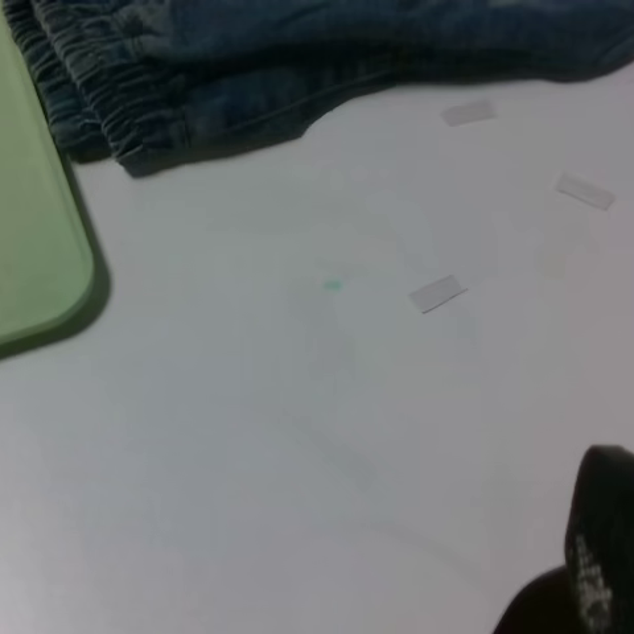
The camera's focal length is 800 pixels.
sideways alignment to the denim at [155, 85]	left 3.9cm
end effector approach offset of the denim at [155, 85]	30.2cm
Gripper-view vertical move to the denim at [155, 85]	up
